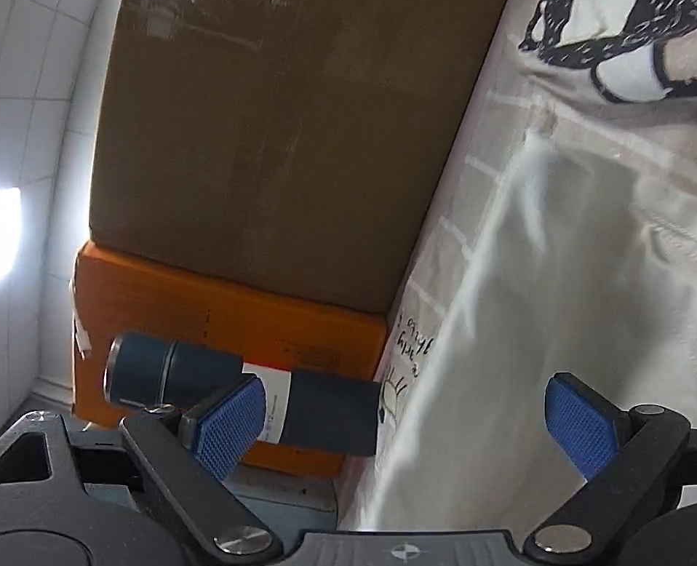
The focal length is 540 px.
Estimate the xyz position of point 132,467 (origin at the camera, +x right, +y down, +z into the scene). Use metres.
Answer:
(-0.036, 0.030, 0.081)

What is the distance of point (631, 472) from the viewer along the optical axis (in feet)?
0.220

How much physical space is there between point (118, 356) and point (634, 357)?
35.9 cm

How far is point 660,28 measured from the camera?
0.487 feet

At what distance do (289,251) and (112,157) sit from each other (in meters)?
0.167

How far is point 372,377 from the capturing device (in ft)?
1.579

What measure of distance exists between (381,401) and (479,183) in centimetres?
17.5

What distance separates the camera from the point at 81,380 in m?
0.478

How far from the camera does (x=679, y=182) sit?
13.7cm

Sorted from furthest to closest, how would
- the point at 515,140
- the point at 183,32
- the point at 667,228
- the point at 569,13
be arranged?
the point at 183,32 > the point at 515,140 > the point at 569,13 > the point at 667,228

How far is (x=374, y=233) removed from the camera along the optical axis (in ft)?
1.443

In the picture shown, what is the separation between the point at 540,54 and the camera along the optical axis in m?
0.214

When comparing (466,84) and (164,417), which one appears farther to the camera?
(466,84)

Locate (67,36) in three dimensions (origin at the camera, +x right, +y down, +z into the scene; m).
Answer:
(-2.040, -1.687, 3.186)

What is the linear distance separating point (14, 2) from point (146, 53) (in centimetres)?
300.2

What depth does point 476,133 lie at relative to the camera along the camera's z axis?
0.354 m

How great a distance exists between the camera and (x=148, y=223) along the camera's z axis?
0.429m

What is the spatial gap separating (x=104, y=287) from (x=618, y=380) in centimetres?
41.2

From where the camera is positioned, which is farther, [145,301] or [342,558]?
[145,301]

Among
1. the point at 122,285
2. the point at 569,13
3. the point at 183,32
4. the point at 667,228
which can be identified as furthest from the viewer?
the point at 122,285

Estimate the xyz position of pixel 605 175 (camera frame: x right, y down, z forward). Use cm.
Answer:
(7.6, -3.1, 14.6)

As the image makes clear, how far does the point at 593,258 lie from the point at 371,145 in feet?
0.911

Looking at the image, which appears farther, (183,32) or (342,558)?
(183,32)
